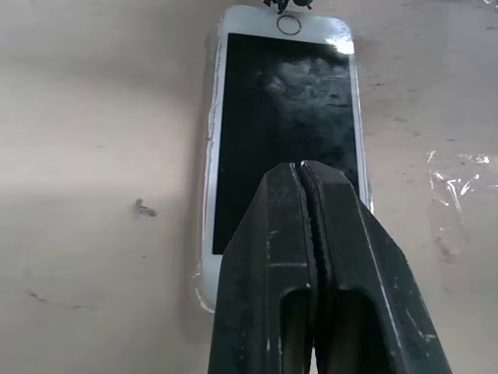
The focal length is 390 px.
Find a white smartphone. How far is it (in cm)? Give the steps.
Position in the image: (286, 94)
Edge pixels: (205, 156), (364, 165)
Span in pixels = √((364 - 205)² + (165 - 156)²) = 159 px
Real span ≈ 5.8 cm
Depth = focal length × real span / span in pixels = 390 × 5.8 / 159 = 14.2 cm
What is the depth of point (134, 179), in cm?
13.4
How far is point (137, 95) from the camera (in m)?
0.150
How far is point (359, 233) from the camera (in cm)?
6.8
